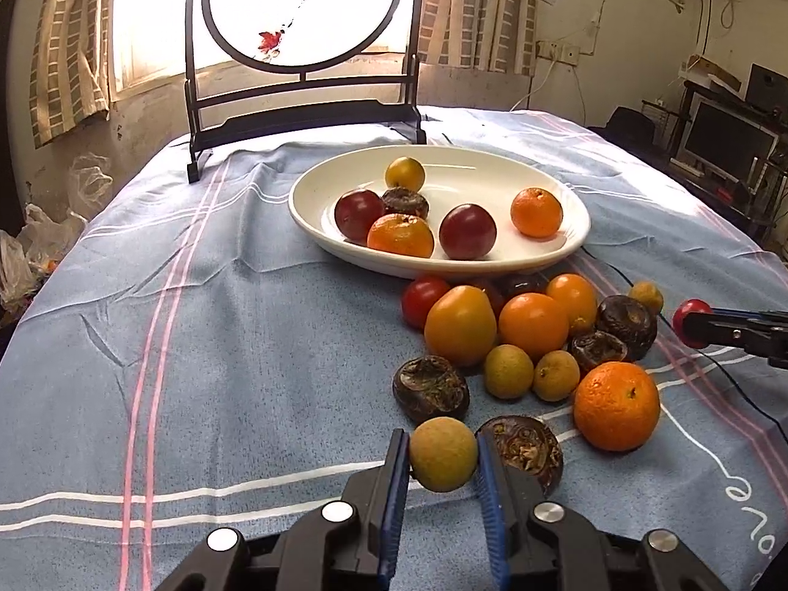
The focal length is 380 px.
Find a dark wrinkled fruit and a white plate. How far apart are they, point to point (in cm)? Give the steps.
Dark wrinkled fruit: at (427, 387), depth ≈ 17.0 cm
White plate: at (457, 175), depth ≈ 38.5 cm
Offset in the image plane ≈ 21.1 cm
Depth offset = 38.5 - 17.0 = 21.5 cm
Straight-line distance = √(offset in the image plane² + depth offset²) = √(21.1² + 21.5²) = 30.1 cm
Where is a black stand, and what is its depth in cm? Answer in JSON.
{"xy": [403, 117], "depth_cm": 52.6}
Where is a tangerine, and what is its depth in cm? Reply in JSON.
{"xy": [617, 401], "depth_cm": 15.6}
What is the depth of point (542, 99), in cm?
118.4
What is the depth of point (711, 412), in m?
0.188
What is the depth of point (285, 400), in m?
0.175
